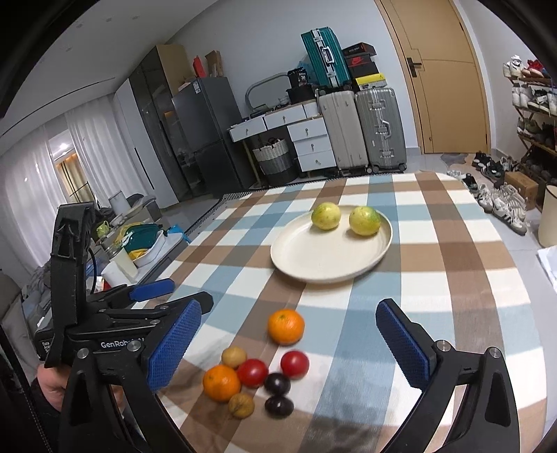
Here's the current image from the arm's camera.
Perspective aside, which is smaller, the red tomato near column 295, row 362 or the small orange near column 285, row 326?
The red tomato

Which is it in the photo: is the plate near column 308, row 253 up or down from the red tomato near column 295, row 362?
Up

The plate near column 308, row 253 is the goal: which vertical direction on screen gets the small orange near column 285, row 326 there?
Up

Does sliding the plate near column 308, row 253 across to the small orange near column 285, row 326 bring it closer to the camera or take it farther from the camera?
Closer

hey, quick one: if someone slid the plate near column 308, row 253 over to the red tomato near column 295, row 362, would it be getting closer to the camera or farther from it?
Closer

